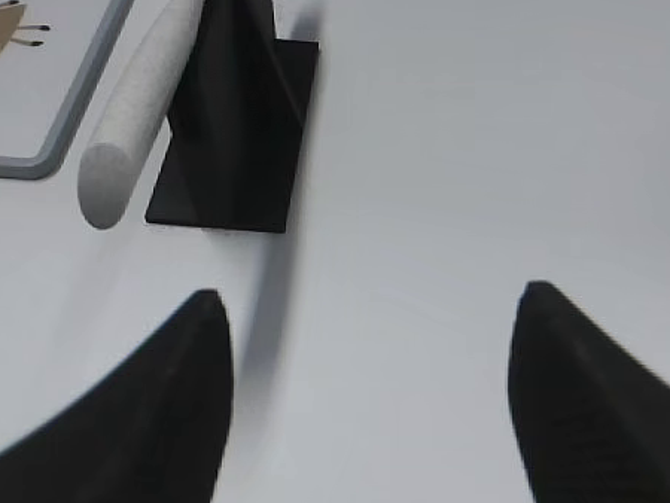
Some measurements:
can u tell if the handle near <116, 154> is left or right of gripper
left
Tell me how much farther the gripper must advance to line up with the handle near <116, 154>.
139 millimeters
